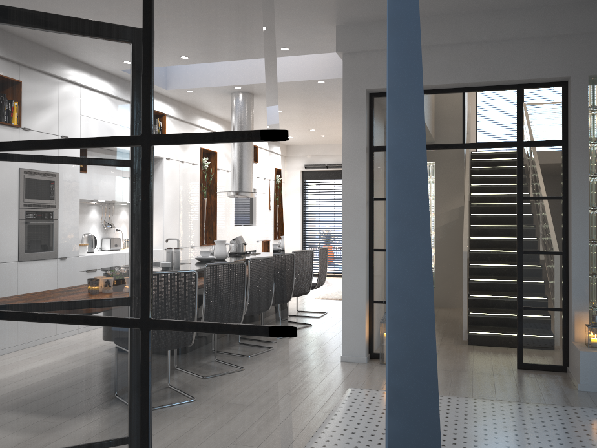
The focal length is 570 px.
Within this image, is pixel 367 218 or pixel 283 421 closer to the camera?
pixel 283 421

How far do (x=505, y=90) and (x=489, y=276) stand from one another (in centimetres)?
291

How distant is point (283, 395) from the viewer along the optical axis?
1502mm

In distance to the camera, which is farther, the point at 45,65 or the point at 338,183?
the point at 338,183

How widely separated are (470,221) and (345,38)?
13.6 feet

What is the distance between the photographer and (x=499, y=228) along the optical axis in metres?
8.30

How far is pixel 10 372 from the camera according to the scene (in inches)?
68.9

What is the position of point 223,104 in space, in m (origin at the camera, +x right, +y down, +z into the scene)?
(-0.20, -0.32, 1.54)

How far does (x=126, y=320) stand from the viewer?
1625mm

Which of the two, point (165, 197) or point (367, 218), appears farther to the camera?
point (367, 218)

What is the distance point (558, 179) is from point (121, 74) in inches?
185

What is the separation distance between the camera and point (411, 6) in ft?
4.94

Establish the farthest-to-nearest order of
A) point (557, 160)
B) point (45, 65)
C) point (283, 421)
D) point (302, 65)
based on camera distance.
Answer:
1. point (302, 65)
2. point (557, 160)
3. point (45, 65)
4. point (283, 421)

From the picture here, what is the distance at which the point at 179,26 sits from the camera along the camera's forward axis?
1.58 meters

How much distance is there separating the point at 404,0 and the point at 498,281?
6252 millimetres

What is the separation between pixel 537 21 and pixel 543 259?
7.17ft

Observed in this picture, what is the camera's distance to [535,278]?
17.6 ft

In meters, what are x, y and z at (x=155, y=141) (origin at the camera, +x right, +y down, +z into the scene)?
(-0.40, -0.23, 1.60)

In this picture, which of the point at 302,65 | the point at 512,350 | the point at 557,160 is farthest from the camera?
the point at 302,65

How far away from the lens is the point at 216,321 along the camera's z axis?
5.08ft

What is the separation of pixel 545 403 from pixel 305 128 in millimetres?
8529

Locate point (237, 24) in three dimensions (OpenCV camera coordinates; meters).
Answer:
(-0.16, -0.53, 1.53)

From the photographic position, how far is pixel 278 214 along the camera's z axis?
1.50 meters
